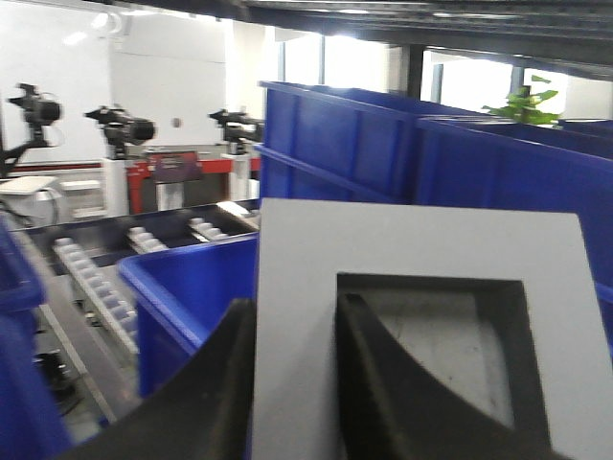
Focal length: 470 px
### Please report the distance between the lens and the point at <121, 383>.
Approximately 564 mm

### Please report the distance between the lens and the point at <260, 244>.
Approximately 118 mm

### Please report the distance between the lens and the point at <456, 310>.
Approximately 128 mm

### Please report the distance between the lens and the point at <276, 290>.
Approximately 114 mm

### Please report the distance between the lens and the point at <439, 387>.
Approximately 77 mm

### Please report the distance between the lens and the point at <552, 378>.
Approximately 116 mm

